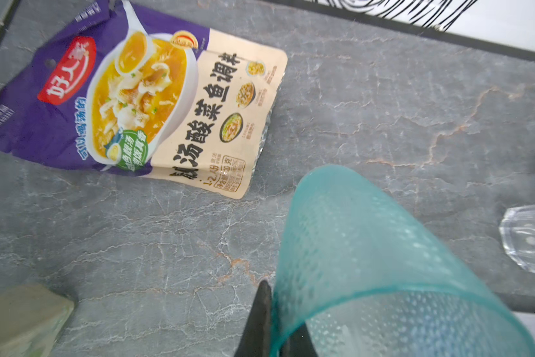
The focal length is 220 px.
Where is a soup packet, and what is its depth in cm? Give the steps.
Position in the image: (145, 94)
Opposite edges: (28, 64), (264, 140)
Apparent size = √((264 − 28)² + (140 − 64)²) = 248 px
Real size ≈ 23.7 cm
Distance = focal length × real size / apparent size = 220 × 23.7 / 248 = 21.0 cm
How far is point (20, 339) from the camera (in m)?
0.131
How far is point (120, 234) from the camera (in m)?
0.193
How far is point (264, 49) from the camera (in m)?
0.227
